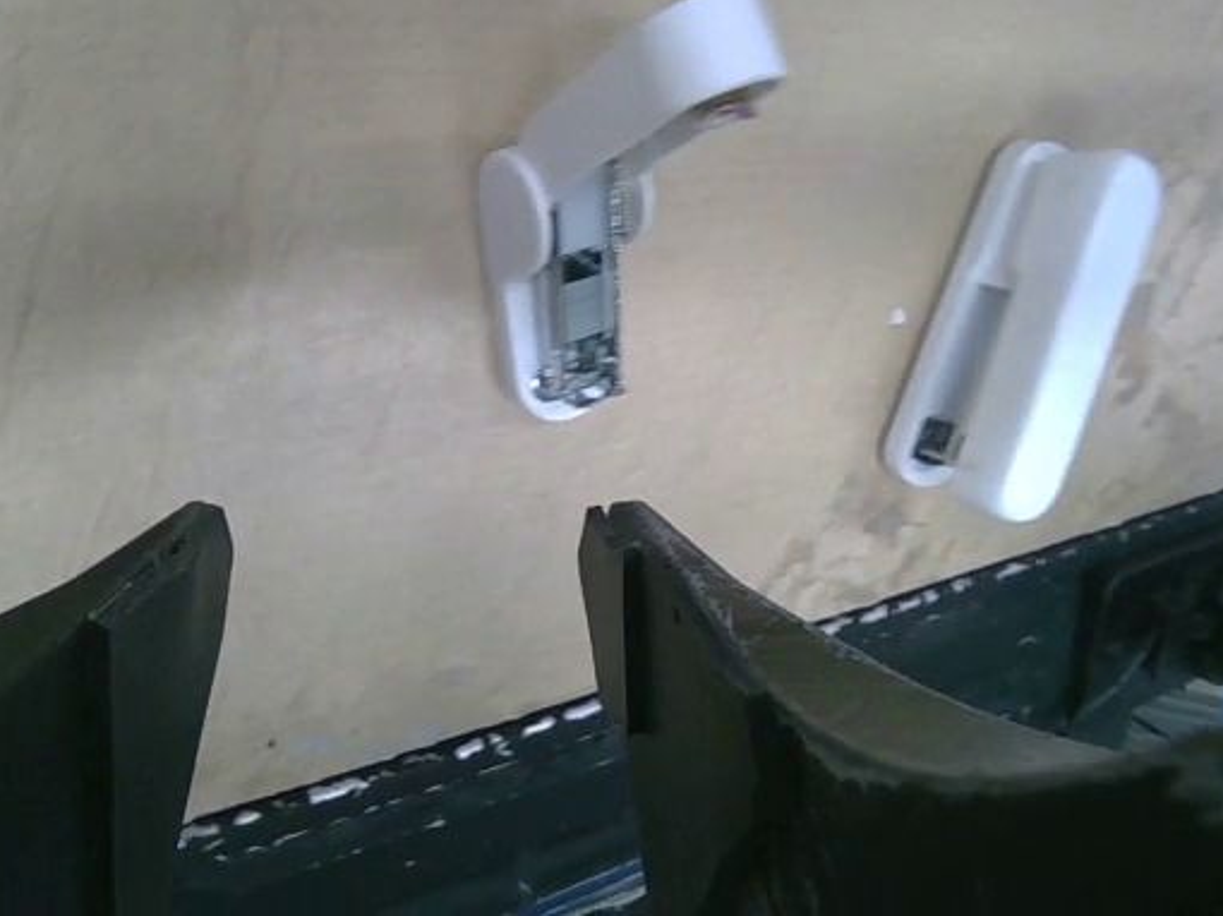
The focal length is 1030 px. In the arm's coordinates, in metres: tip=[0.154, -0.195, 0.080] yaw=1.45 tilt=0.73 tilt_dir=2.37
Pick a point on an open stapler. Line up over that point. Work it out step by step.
Open stapler: pixel (567, 279)
Spot straight below the gripper: (265, 390)
Error right in the picture ~ 0.059 m
Error up in the picture ~ 0.021 m
Picture right, in the arm's axes = (cos(yaw), sin(yaw)) = (cos(1.45), sin(1.45)) = (0.121, 0.993)
Picture up, in the arm's axes = (-sin(yaw), cos(yaw)) = (-0.993, 0.121)
Move = error right * picture right + error up * picture up = 0.059 * (0.121, 0.993) + 0.021 * (-0.993, 0.121) = (-0.014, 0.061) m
New position = tip + move = (0.154, -0.195) + (-0.014, 0.061) = (0.140, -0.134) m
Distance to move = sqrt((-0.014)**2 + 0.061**2) = 0.063 m
Lined up before moving (within 0.02 m)? 0.063 >= 0.02, so no
